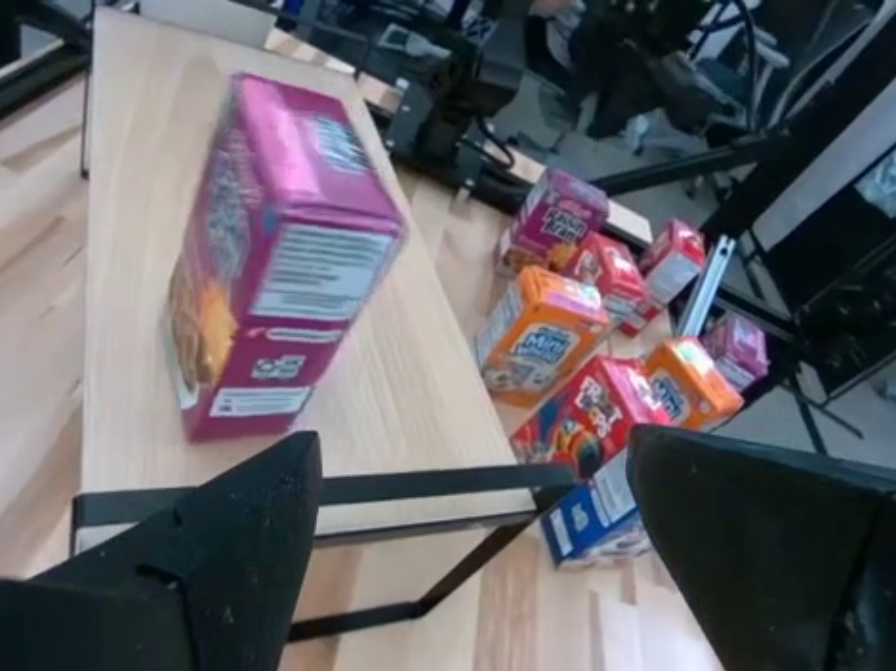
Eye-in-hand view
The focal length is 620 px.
Moving the pink box seen at <292, 231> which way, left or right, would make it more off-centre in the picture?
left
Is it true that the orange box seen at <700, 399> is anywhere but the left half of the image?
yes
If something struck the pink box seen at <292, 231> on its left as seen in the photo, would the pink box seen at <292, 231> move toward the edge or the middle of the frame?
the middle
